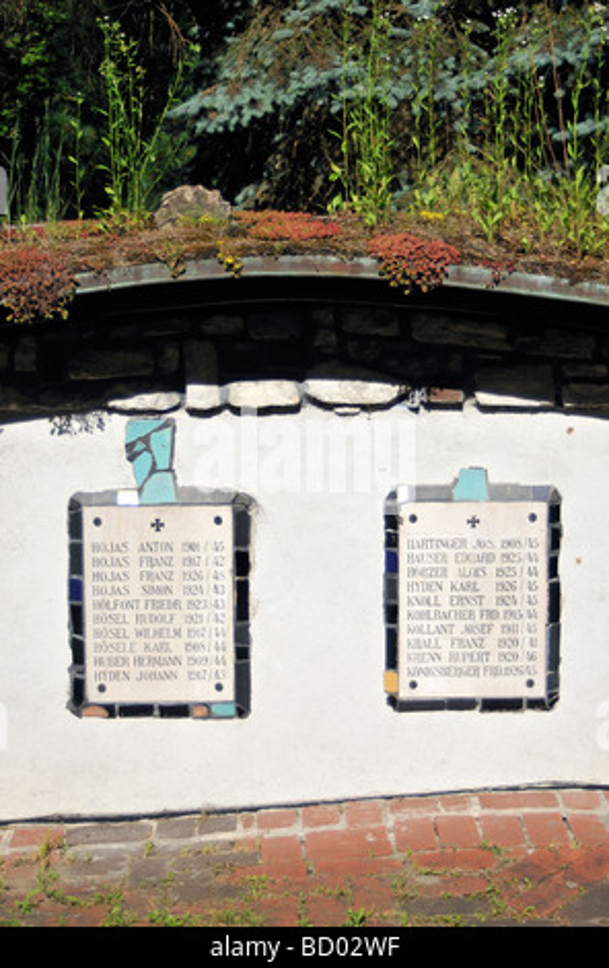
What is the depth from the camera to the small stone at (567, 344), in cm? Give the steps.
Opposite edges: (540, 341), (594, 349)
True size across the line of sight ≈ 23.0 cm
Size in the image = √((594 - 540)² + (349 - 341)²) = 55 px
Focal length ≈ 1120 px
Distance from the camera = focal length · true size / size in the image = 1120 · 23.0 / 55 = 468.4 cm
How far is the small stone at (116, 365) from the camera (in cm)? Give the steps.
Opposite edges: (68, 365), (153, 364)
True size across the line of sight ≈ 36.0 cm
Size in the image = √((153 - 68)² + (365 - 364)²) = 85 px
Distance from the camera = focal length · true size / size in the image = 1120 · 36.0 / 85 = 474.4 cm
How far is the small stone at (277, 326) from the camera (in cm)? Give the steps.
Opposite edges: (247, 325), (300, 325)
True size across the line of sight ≈ 22.4 cm
Size in the image = 300 - 247 = 53 px
Distance from the camera = focal length · true size / size in the image = 1120 · 22.4 / 53 = 473.4 cm
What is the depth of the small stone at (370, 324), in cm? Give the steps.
Opposite edges: (342, 320), (398, 324)
True size across the line of sight ≈ 23.8 cm
Size in the image = √((398 - 342)² + (324 - 320)²) = 56 px
Distance from the camera = focal length · true size / size in the image = 1120 · 23.8 / 56 = 476.0 cm
